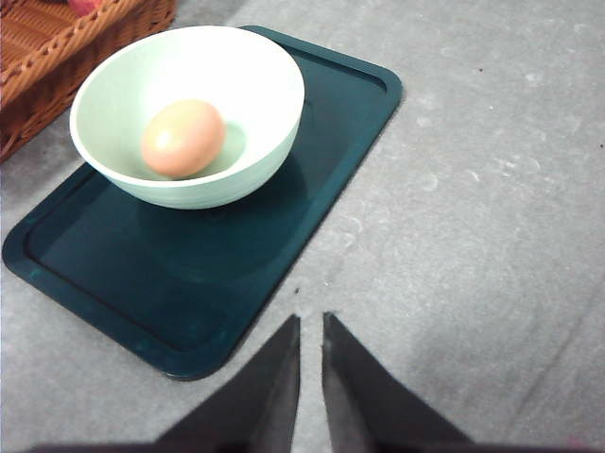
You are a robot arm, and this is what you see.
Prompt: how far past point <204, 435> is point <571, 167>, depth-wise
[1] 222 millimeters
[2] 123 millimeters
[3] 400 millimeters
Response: 1

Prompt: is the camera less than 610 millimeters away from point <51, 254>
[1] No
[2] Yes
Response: 2

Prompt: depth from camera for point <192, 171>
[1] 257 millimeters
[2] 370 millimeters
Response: 1

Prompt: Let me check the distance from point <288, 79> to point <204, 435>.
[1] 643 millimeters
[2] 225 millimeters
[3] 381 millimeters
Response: 2

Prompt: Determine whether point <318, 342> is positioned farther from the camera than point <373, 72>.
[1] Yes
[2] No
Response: 2

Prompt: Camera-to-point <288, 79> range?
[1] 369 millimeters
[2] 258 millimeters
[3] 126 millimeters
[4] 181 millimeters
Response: 2

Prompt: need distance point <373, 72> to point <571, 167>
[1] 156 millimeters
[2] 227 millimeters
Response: 1

